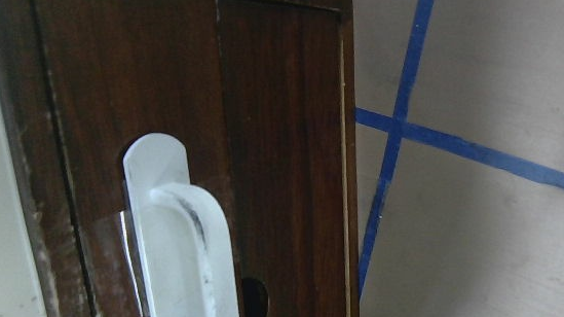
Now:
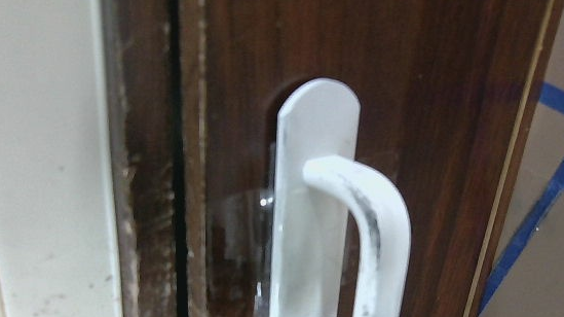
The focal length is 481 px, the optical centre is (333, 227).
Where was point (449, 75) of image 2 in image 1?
[272, 114]
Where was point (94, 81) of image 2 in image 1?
[2, 158]
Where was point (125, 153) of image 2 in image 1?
[33, 202]
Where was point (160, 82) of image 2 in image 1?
[49, 151]
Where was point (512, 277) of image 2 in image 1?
[374, 260]
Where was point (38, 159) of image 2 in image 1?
out of view
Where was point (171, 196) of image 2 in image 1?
[71, 228]
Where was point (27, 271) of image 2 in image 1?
out of view
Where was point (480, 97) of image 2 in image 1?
[304, 126]
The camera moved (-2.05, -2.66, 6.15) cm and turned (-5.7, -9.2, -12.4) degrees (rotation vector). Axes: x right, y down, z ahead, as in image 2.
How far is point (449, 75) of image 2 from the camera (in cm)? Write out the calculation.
Match in image 1: (272, 114)
Lens distortion: small
With the camera's turn undone = (272, 114) rotated by (5.7, 9.2, 12.4) degrees = (380, 60)
Disparity in x = 380 - 449 = -69 px
Pixels from centre = 380 - 333 = 47 px
Depth = (focal length * move right - pixels from centre * move ahead) / disparity = (481 * (-2.05) - 47 * 6.15) / (-69) = (-986.05 - 289.05) / (-69) = -1275.1 / (-69) = 18.5 cm
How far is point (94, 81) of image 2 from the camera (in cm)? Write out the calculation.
Match in image 1: (2, 158)
Lens distortion: small
With the camera's turn undone = (2, 158) rotated by (5.7, 9.2, 12.4) degrees = (124, 59)
Disparity in x = 124 - 94 = 30 px
Pixels from centre = 124 - 333 = -209 px
Depth = (focal length * move right - pixels from centre * move ahead) / disparity = (481 * (-2.05) - (-209) * 6.15) / 30 = (-986.05 - (-1285.35)) / 30 = 299.3 / 30 = 10.0 cm
